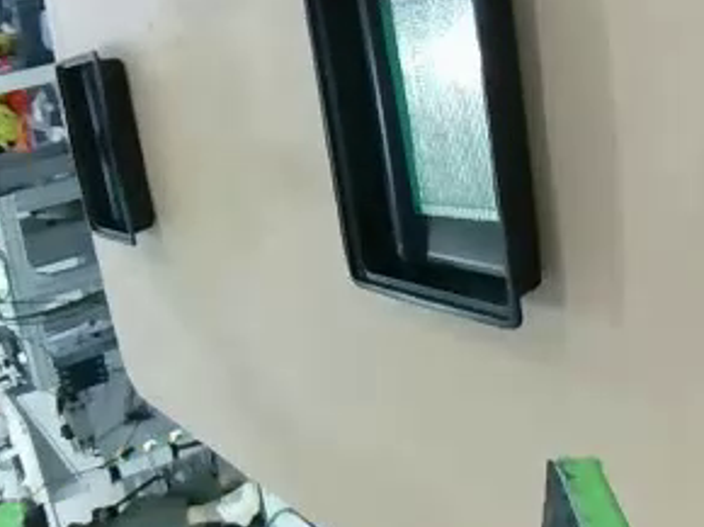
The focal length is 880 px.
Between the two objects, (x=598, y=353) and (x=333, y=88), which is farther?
(x=333, y=88)

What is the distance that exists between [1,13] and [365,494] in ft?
11.975

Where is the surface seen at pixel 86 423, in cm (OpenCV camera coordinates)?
(-99.7, 60.1, 315.5)

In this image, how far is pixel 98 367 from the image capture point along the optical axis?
2774 mm

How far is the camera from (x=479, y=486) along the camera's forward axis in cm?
50.6

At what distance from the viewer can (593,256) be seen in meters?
0.385

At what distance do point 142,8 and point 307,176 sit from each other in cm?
27.3

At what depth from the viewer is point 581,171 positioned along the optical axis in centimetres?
37.7

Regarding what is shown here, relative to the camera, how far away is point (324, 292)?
600 mm

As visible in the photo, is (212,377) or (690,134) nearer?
(690,134)

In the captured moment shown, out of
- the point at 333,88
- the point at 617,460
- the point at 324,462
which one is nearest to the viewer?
the point at 617,460

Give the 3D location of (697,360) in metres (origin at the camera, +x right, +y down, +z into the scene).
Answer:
(0.146, 0.041, 0.349)

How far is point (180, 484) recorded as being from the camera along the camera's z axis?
2.979m

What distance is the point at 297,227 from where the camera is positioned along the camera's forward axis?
1.982 ft

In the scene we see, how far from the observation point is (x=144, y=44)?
744 millimetres

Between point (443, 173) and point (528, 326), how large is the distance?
92 mm

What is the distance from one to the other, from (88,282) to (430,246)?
7.646 feet

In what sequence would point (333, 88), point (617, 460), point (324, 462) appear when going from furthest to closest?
point (324, 462), point (333, 88), point (617, 460)

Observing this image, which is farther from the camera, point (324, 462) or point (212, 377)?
point (212, 377)

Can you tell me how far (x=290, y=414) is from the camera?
27.54 inches

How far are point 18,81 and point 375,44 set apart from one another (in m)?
2.190

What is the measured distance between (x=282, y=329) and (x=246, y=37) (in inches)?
8.69

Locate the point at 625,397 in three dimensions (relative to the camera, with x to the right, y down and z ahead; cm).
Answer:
(12.6, 6.2, 39.0)
